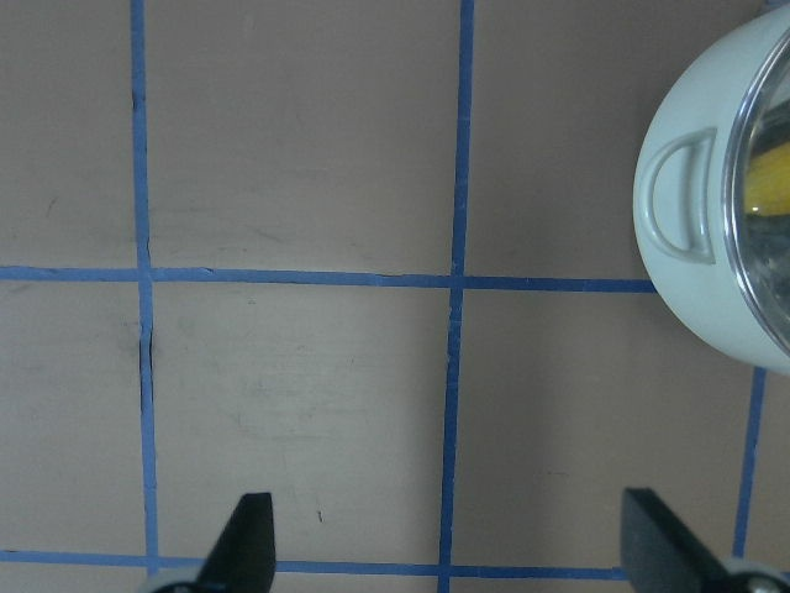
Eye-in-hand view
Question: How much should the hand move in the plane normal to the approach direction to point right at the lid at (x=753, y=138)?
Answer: Right: 17.0 centimeters, up: 12.5 centimeters

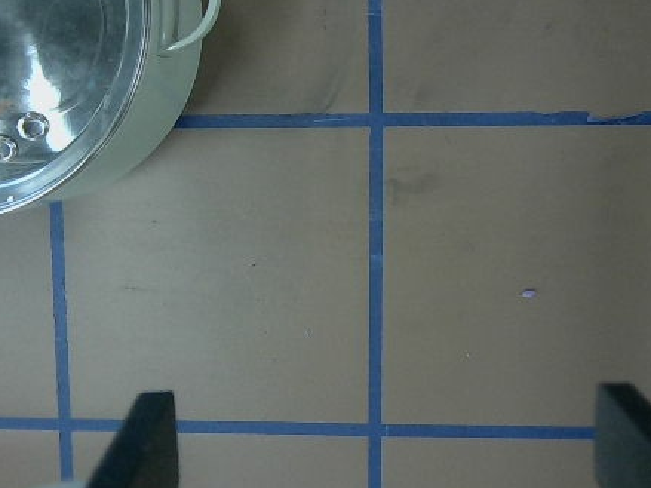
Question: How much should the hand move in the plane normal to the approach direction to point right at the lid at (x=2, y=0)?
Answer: Left: 20.9 centimeters, up: 12.3 centimeters

